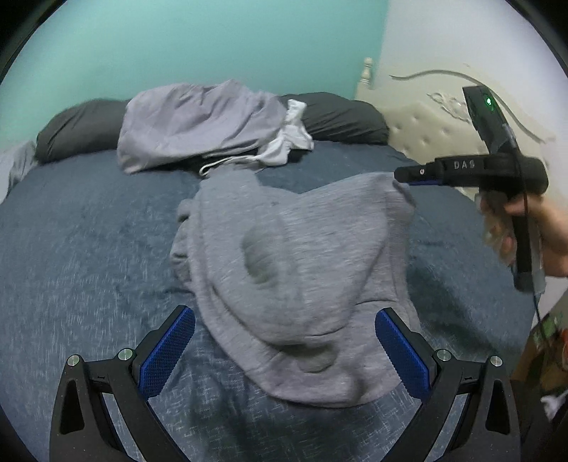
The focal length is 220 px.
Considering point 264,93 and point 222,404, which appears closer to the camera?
point 222,404

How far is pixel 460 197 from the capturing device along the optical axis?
70.5cm

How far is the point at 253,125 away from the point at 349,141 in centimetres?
61.7

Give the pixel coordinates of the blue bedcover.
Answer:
(88, 249)

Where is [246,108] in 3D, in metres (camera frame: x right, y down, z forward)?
(-0.123, -0.431, 0.604)

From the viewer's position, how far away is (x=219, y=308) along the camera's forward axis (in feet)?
0.78

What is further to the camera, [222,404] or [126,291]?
[126,291]

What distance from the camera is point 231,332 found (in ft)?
0.72

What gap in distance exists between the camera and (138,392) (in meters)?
0.05

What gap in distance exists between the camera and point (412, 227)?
502 mm

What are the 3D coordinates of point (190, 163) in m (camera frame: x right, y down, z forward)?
(-0.254, -0.212, 0.523)

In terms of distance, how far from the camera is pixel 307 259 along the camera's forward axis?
0.20 m

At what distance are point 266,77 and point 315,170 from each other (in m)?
0.78

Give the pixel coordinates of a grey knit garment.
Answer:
(291, 255)

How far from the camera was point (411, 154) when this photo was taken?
0.96 metres

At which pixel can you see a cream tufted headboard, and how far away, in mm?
[425,128], 826 mm

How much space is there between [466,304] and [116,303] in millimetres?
596

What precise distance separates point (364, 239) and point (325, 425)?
20.2 centimetres

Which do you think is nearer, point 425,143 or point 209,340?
point 209,340

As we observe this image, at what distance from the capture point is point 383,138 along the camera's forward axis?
1033 mm
